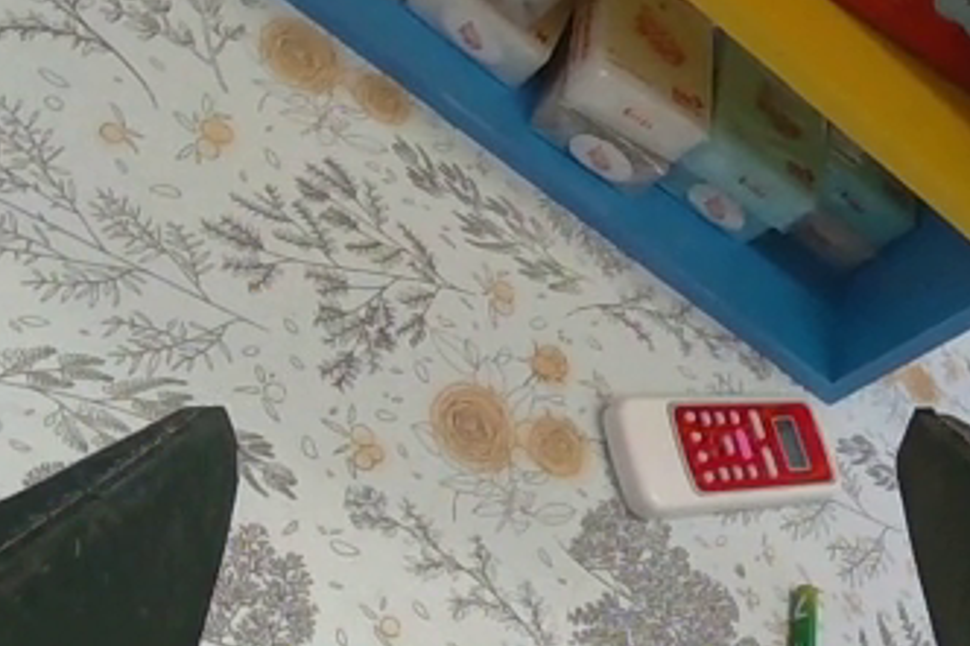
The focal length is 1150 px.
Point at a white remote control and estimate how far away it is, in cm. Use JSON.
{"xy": [690, 454], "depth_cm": 50.9}
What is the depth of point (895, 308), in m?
0.589
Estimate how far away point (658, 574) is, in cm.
48.8
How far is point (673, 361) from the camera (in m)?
0.556
